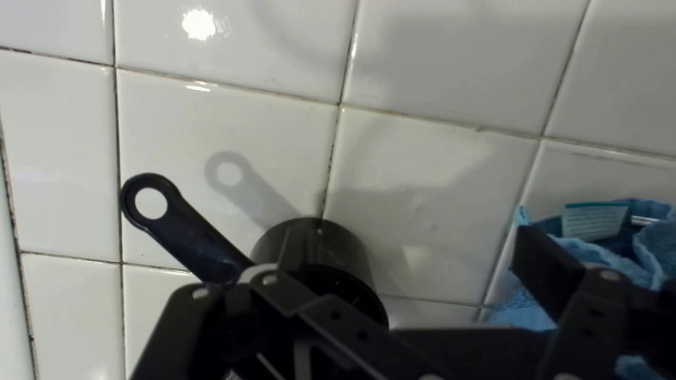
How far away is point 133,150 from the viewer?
0.203 metres

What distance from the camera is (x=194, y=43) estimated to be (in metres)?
0.185

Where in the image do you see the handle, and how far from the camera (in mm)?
(193,238), 169 mm

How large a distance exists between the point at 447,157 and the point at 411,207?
0.111ft

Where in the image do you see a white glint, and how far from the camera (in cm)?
(199,25), 18.2 cm

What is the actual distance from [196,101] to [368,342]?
0.158 meters

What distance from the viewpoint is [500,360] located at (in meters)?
0.085

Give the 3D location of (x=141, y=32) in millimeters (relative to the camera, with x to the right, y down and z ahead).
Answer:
(-94, -76, 183)

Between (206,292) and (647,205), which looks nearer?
(206,292)

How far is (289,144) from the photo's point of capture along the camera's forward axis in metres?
0.204

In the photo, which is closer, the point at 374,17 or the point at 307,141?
the point at 374,17

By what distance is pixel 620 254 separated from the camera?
22.3 cm

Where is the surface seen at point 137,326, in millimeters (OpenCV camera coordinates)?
(-128, 84, 243)

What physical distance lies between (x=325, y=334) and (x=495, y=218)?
16.8cm

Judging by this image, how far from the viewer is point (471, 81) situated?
0.644 ft

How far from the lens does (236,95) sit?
195mm

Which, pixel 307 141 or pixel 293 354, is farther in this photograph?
pixel 307 141

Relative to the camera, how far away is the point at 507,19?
187 millimetres

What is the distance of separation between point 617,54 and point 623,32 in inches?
0.40
